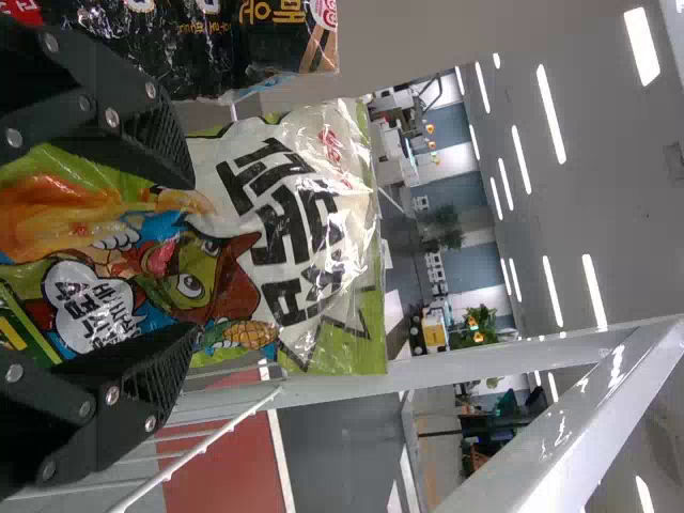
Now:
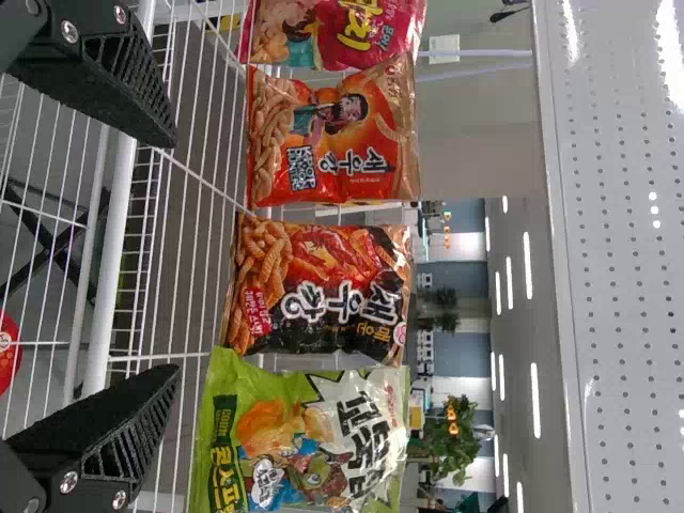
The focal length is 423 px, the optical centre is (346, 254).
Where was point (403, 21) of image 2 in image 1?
out of view
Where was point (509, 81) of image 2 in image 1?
out of view
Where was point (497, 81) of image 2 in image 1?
out of view
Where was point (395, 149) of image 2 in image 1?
out of view
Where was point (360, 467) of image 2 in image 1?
[283, 262]
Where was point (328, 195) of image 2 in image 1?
out of view
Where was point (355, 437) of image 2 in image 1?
[263, 211]
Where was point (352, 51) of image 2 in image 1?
out of view
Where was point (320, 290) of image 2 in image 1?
out of view
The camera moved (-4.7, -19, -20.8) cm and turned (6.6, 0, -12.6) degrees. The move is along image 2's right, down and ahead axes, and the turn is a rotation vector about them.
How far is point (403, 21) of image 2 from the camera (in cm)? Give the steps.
Same point in image 1: out of view, so can't triangulate
Depth by eye ≈ 50.0 cm
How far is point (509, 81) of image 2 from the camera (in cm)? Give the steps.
Same point in image 1: out of view, so can't triangulate
Depth by eye ≈ 155.9 cm
